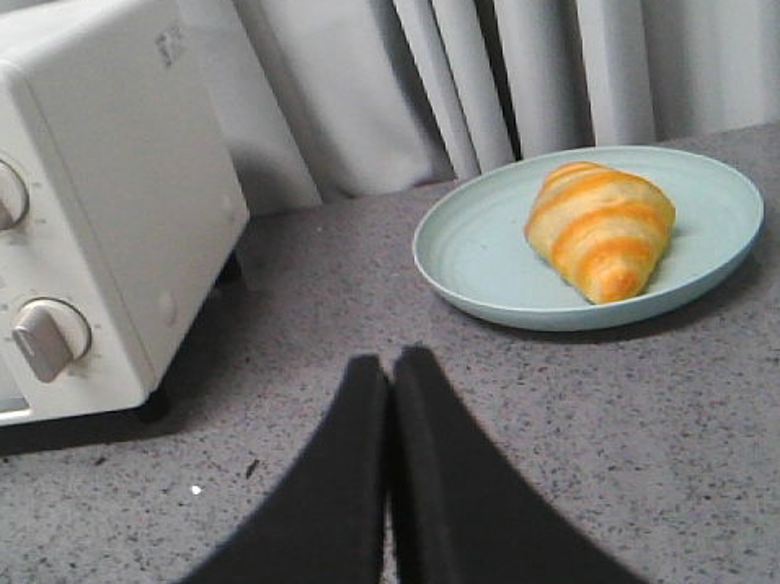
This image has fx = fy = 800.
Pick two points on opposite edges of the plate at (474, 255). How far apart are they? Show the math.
Actual size ≈ 19.3 cm
Opposite edges: (413, 254), (761, 223)
Apparent size = √((761 - 413)² + (254 - 223)²) = 349 px
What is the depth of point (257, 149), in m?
0.638
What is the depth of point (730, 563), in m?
0.279
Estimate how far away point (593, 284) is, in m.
0.414
